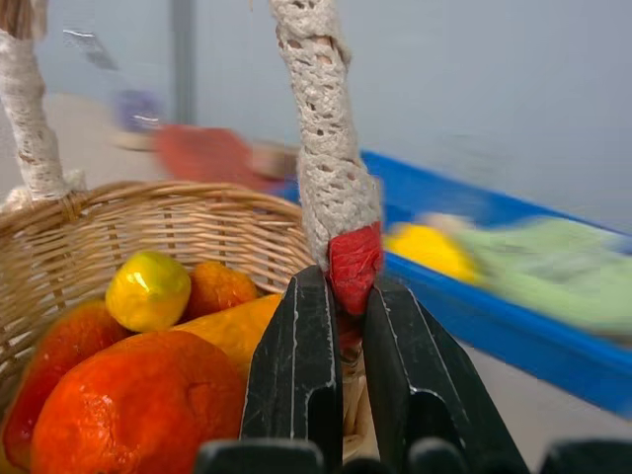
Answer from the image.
(1) If someone dragged the bumpy yellow lemon seen at x=148, y=293 to the fruit seen at x=134, y=410, would that drag bring the object closer to the camera or farther from it? Return JSON.
Solution: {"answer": "closer"}
(2) The bumpy yellow lemon seen at x=148, y=293 won't move. To reach it, does the fruit seen at x=134, y=410 go up or down in the image? Return JSON.
Solution: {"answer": "up"}
(3) Is the width of the bumpy yellow lemon seen at x=148, y=293 over 2.4 inches? Return JSON.
Solution: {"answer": false}
(4) Okay, so there's the basket handle seen at x=23, y=17. Is the fruit seen at x=134, y=410 closer to the camera than that, or farther? Return JSON.
Solution: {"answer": "closer"}
(5) Seen from the wrist camera, is moving the basket handle seen at x=23, y=17 toward the fruit seen at x=134, y=410 a move to the right or to the left? Return JSON.
Solution: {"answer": "right"}
